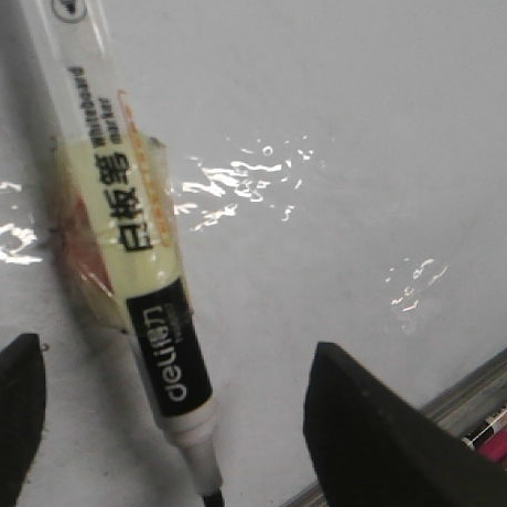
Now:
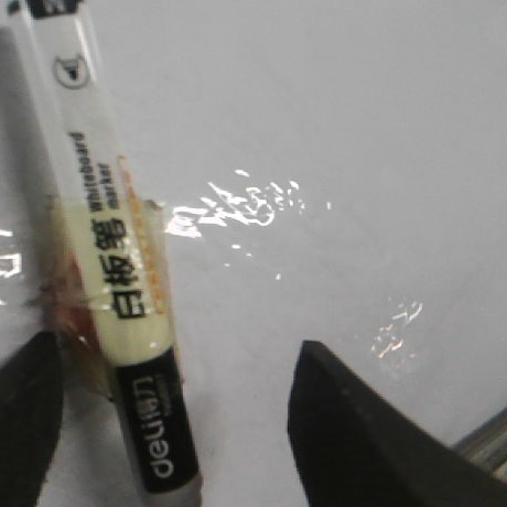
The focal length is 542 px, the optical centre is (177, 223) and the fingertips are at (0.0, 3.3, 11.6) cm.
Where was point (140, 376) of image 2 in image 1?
[150, 305]
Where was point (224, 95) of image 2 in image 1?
[223, 38]
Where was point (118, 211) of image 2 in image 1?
[120, 145]
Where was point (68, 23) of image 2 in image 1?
out of view
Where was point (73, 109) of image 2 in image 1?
[72, 44]
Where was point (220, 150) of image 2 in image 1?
[223, 95]
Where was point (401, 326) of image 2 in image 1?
[411, 266]
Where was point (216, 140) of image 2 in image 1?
[218, 85]
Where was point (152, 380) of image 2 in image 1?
[162, 309]
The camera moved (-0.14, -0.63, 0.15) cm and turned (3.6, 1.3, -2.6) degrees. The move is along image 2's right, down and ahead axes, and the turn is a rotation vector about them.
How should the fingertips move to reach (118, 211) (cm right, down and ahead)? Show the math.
Same point in image 1: (120, 145)
Lens distortion: small
Without the rotation = (120, 145) rotated by (-3.6, -1.3, 2.6) degrees = (111, 177)
Shift in y = 177 - 211 = -34 px
Pixels from centre = 177 - 223 = -46 px
Depth = (focal length * move down - pixels from centre * move ahead) / shift = (542 * (-0.63) - (-46) * 0.15) / (-34) = (-341.46 - (-6.9)) / (-34) = -334.56 / (-34) = 9.8 cm
Right of the camera = (x - centre x) * depth / focal length = (118 - 177) * 9.8 / 542 = -1.1 cm
Down from the camera = (y - centre y) * depth / focal length = (211 - 223) * 9.8 / 542 = -0.2 cm
Offset = (right, down, depth) - fingertips = (-1.1, -0.2, 9.8) - (0.0, 3.3, 11.6) = (-1.1, -3.5, -1.8) cm
Between the fingers? no
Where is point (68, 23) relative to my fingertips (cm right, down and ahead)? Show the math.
Same point in image 1: out of view, so can't triangulate
Estimated depth: about 10.0 cm
Right of the camera = (x - centre x) * depth / focal length = (68 - 177) * 10.0 / 542 = -2.0 cm
Down from the camera = (y - centre y) * depth / focal length = (23 - 223) * 10.0 / 542 = -3.7 cm
Offset = (right, down, depth) - fingertips = (-2.0, -3.7, 10.0) - (0.0, 3.3, 11.6) = (-2.0, -7.0, -1.6) cm
Between the fingers? no
